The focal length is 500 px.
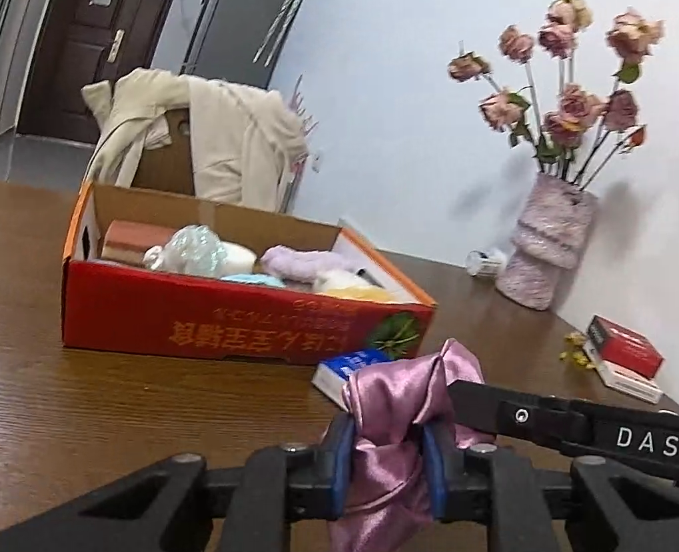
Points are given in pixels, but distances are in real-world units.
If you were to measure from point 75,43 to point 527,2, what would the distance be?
4.278 metres

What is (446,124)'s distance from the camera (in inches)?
52.67

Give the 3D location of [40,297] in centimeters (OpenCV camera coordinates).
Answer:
(-26.6, 1.5, 38.4)

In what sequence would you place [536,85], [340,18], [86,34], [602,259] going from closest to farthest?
[602,259] → [536,85] → [340,18] → [86,34]

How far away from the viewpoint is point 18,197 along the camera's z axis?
1.887 ft

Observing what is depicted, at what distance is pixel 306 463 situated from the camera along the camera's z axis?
0.104 meters

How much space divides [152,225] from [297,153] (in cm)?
79.7

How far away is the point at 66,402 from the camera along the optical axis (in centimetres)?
28.5

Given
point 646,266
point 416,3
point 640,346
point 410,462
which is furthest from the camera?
point 416,3

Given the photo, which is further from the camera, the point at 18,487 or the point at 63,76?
the point at 63,76

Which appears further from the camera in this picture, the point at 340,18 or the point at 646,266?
the point at 340,18

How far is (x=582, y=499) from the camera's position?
0.079 m

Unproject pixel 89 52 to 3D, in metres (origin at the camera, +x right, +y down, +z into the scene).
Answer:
(-2.371, -2.090, 3.897)

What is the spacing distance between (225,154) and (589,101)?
865 millimetres

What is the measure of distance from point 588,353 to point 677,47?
60.6 cm

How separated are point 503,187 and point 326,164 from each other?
1045mm

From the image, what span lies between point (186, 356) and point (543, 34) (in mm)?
696

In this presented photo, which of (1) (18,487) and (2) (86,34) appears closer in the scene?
(1) (18,487)

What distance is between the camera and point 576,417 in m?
0.129

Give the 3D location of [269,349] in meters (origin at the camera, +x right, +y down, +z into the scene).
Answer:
(-0.059, 0.061, 0.414)

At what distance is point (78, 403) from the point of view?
28.8 cm

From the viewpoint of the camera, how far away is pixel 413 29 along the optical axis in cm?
158.1

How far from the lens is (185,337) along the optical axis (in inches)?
14.79
